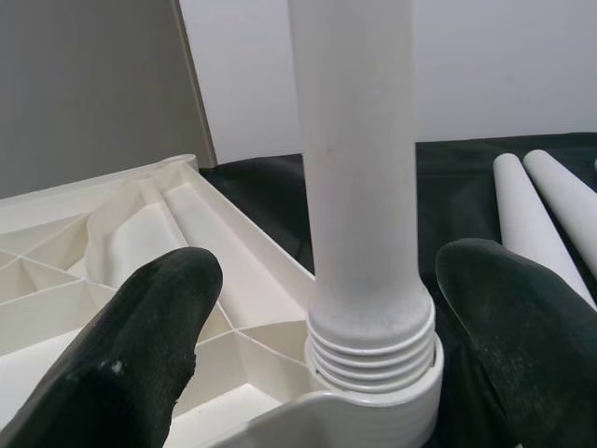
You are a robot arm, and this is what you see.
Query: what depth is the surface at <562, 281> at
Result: 7.2 cm
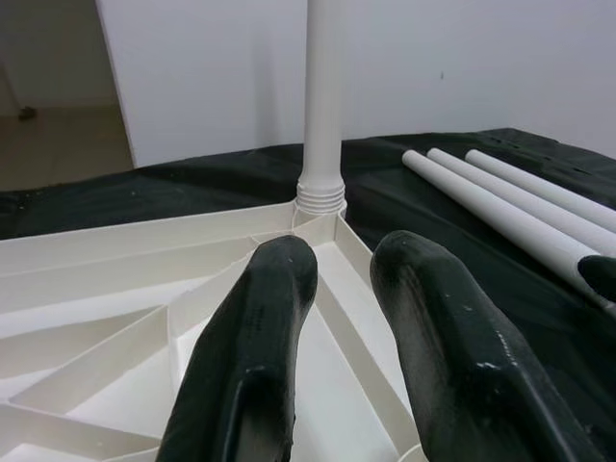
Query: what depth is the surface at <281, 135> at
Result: 59.1 cm
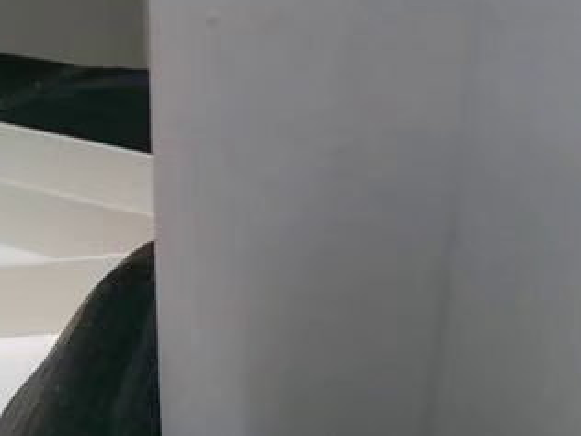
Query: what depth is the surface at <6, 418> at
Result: 6.5 cm
